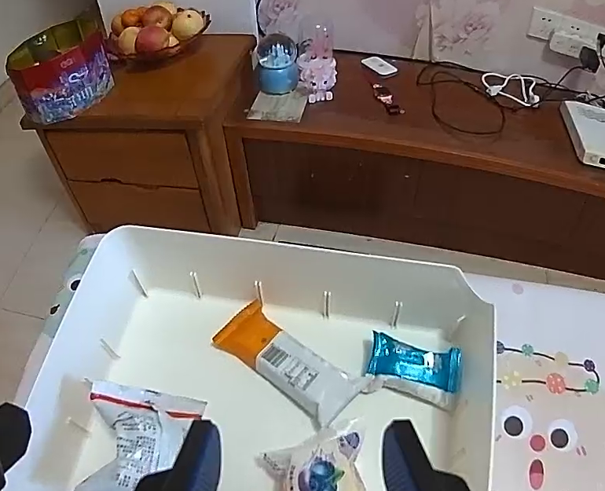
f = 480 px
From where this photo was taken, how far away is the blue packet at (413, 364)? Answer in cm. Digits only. 35.4
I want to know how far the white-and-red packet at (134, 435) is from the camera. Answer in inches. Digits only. 11.3
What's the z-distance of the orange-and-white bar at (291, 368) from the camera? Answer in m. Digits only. 0.360
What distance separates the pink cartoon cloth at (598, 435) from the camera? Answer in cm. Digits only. 32.9
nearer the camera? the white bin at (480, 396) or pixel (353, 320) white bin at (480, 396)
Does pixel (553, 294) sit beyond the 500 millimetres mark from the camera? No
